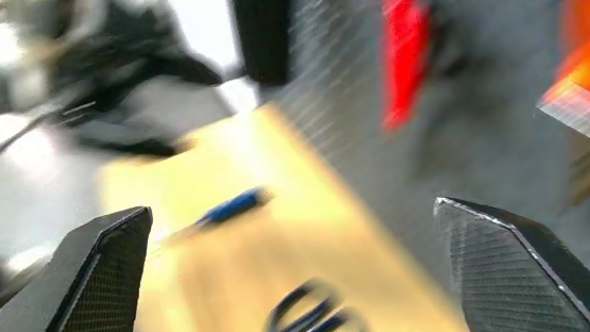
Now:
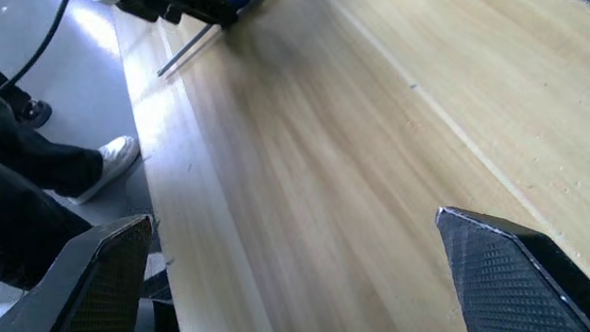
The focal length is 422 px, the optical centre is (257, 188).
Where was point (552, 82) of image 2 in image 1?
[406, 320]
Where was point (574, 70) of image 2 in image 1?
[416, 316]
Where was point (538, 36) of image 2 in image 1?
[400, 290]
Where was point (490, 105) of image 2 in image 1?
[374, 328]
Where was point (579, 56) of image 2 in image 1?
[419, 308]
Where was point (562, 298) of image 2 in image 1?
on the gripper
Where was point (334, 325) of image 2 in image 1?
out of view
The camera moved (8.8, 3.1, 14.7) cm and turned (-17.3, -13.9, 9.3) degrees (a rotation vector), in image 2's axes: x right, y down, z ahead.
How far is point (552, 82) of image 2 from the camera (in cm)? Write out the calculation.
Match in image 1: (406, 320)
Lens distortion: small
Corrected for the turn = (406, 320) rotated by (17.3, 13.9, -9.3) degrees = (537, 160)
Shift in y = 160 − 82 = 78 px
Pixels from centre = 160 − 188 = -28 px
Depth = (focal length × move down − pixels from centre × move ahead) ÷ shift = (422 × 3.1 − (-28) × 14.7) ÷ 78 = (1308.2 − (-411.6)) ÷ 78 = 1719.8 ÷ 78 = 22.0 cm
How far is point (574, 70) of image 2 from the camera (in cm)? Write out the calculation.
Match in image 1: (416, 316)
Lens distortion: small
Corrected for the turn = (416, 316) rotated by (17.3, 13.9, -9.3) degrees = (549, 154)
Shift in y = 154 − 70 = 84 px
Pixels from centre = 154 − 188 = -34 px
Depth = (focal length × move down − pixels from centre × move ahead) ÷ shift = (422 × 3.1 − (-34) × 14.7) ÷ 84 = (1308.2 − (-499.8)) ÷ 84 = 1808 ÷ 84 = 21.5 cm
